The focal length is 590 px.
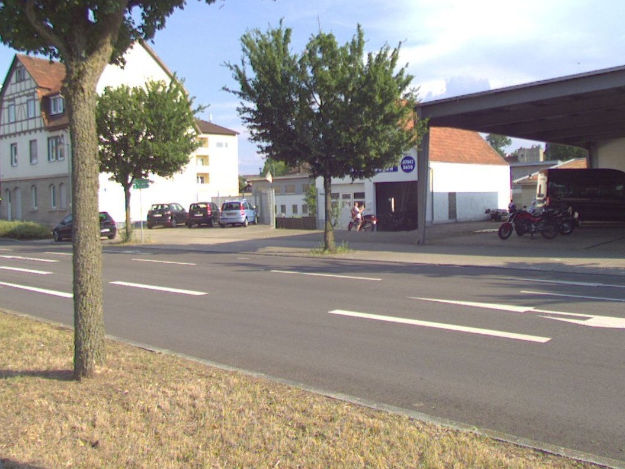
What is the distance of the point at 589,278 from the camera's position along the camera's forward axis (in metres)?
12.1

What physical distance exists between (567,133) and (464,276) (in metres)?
19.3

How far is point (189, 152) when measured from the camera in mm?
27268

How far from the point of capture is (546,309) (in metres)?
8.58

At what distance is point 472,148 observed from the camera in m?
38.7

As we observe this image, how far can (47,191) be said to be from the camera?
125 ft

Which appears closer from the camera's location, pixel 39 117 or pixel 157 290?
pixel 157 290

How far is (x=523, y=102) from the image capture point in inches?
715

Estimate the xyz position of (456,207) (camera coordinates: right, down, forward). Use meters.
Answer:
(8.28, -1.55, 34.10)

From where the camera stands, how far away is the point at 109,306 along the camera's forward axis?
9.39m

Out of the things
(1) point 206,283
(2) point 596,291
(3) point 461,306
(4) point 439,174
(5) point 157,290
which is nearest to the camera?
(3) point 461,306

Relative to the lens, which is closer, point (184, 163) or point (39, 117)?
point (184, 163)

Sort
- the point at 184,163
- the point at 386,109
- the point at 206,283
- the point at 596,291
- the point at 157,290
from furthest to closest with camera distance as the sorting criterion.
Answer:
the point at 184,163, the point at 386,109, the point at 206,283, the point at 157,290, the point at 596,291

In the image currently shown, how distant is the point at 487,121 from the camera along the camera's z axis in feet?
75.6

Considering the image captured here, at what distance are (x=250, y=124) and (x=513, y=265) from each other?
402 inches

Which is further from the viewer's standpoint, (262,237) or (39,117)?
(39,117)

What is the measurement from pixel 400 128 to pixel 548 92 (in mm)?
4563

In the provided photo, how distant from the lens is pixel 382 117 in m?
17.4

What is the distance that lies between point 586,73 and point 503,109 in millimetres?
5571

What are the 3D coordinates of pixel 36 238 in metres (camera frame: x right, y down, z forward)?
(-15.33, 0.18, 32.72)

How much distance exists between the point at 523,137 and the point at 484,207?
978 centimetres

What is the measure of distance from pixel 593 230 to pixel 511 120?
719cm

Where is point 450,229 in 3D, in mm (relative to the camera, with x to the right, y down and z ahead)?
(6894, -266, 29656)
